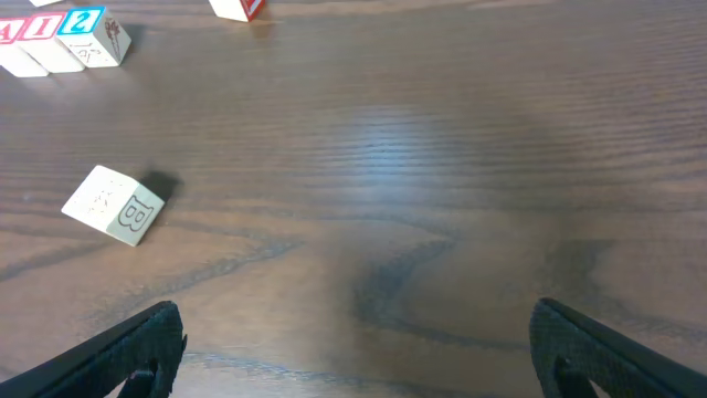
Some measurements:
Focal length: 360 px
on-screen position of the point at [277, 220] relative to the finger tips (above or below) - Above
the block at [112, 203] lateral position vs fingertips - Left: 125 mm
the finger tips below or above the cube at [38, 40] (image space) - Below
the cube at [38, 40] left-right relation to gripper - Left
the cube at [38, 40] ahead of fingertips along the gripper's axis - 204 mm
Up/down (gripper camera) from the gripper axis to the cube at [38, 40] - Up
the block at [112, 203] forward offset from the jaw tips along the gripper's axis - 94 mm
